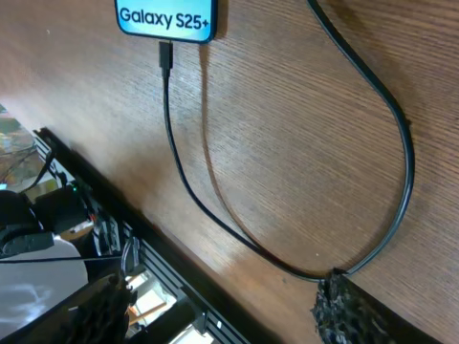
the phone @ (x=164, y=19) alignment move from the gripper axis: 47 mm to the left / 79 mm up
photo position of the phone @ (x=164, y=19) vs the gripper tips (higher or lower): higher
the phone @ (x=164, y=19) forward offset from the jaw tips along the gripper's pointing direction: 181 mm
